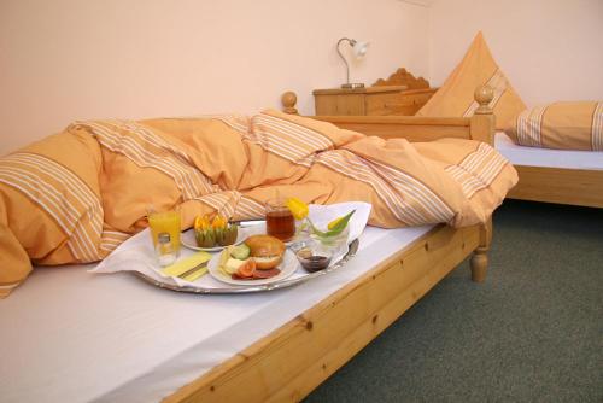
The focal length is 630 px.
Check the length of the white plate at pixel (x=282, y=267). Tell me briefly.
close to 0.17 m
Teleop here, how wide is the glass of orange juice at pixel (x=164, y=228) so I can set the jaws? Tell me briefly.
0.06 m wide.
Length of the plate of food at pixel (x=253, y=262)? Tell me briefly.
Roughly 0.18 m at its longest.
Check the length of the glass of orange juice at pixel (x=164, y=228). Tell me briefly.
around 0.10 m
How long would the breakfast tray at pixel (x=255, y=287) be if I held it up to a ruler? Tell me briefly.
0.44 m.
